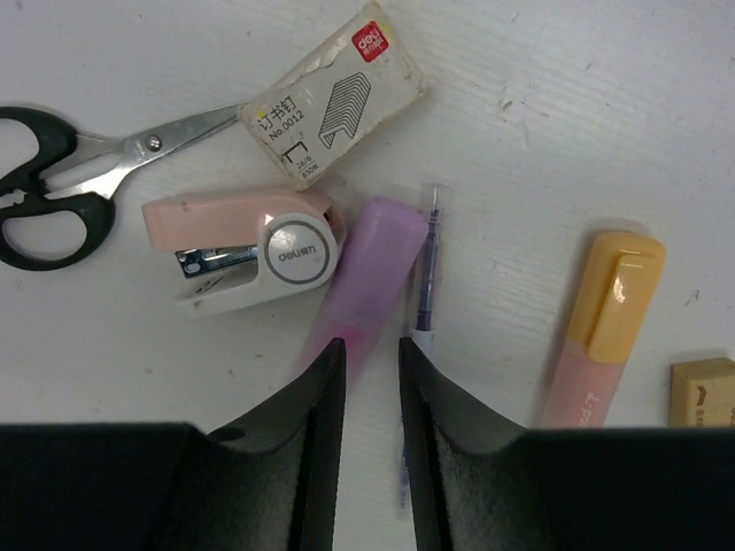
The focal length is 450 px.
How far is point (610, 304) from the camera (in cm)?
15.3
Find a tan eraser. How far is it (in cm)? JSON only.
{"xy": [703, 392], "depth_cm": 16.8}
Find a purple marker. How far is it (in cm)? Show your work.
Location: (373, 258)
Opposite edges: (332, 282), (394, 309)
Apparent size = √((394 - 332)² + (309 - 282)²) = 68 px
Actual size ≈ 2.4 cm
Distance = focal length × actual size / apparent size = 450 × 2.4 / 68 = 15.9 cm
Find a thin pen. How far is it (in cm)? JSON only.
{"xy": [425, 264], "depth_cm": 16.4}
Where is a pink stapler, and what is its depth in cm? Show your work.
Location: (247, 254)
Opposite edges: (177, 258), (343, 223)
Apparent size = √((343 - 177)² + (258 - 223)²) = 170 px
Actual size ≈ 5.7 cm
Distance = focal length × actual size / apparent size = 450 × 5.7 / 170 = 15.1 cm
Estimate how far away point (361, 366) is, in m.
0.176
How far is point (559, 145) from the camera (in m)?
0.151
